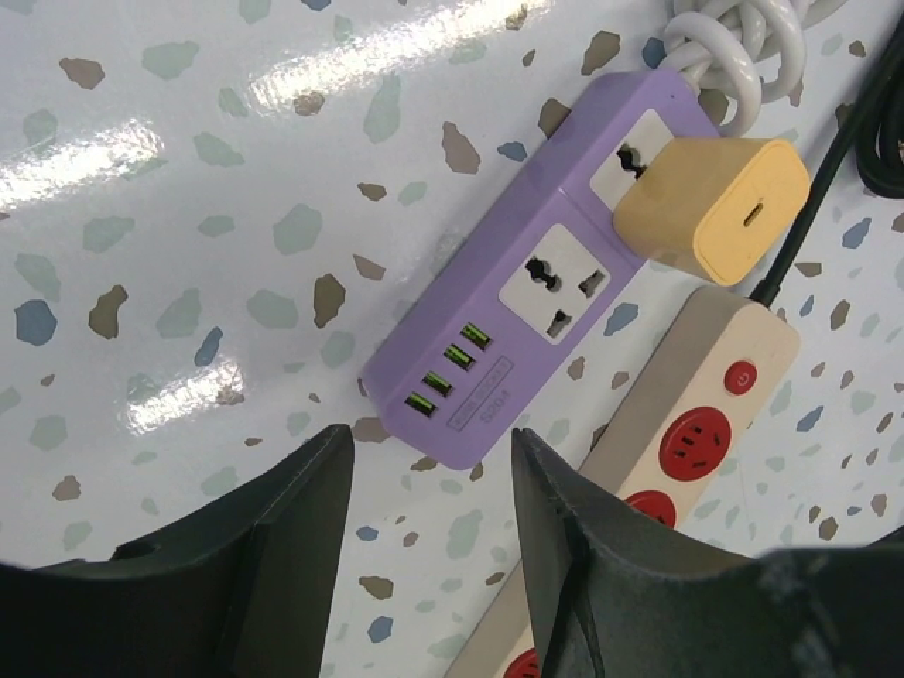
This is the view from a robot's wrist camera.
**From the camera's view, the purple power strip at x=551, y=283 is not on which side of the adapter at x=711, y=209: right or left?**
right

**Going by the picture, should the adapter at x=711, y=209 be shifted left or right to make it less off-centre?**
left

